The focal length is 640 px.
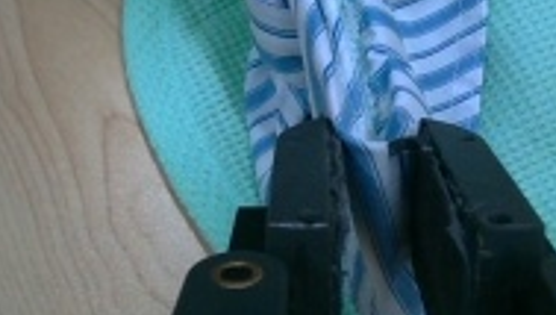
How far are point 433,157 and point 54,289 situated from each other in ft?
0.305

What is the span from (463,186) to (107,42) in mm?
117

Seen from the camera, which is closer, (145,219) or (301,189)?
(301,189)

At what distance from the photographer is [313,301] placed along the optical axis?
0.071 metres

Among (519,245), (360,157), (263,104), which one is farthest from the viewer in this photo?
(263,104)

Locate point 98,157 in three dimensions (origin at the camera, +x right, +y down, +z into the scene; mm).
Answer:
(-42, 0, 154)

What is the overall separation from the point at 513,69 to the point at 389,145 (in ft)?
0.250

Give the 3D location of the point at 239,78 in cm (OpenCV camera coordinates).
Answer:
(-0.9, -2.0, 16.2)

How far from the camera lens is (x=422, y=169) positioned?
89mm

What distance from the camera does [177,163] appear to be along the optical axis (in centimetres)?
15.3

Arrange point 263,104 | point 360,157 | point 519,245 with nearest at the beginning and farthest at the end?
point 519,245
point 360,157
point 263,104

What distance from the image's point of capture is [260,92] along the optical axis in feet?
0.481

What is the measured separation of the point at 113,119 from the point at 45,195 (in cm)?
2.4

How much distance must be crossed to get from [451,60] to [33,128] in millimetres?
101

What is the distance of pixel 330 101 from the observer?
0.097 meters

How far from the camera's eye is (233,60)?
163 millimetres

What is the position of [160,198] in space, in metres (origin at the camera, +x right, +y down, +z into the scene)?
(-0.027, 0.009, 0.152)

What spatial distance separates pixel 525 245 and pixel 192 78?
109mm

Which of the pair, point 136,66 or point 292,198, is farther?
point 136,66

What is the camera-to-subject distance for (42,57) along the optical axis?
0.164 m

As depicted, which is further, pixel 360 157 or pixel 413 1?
pixel 413 1

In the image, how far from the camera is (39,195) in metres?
0.150

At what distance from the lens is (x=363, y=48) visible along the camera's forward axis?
102 mm
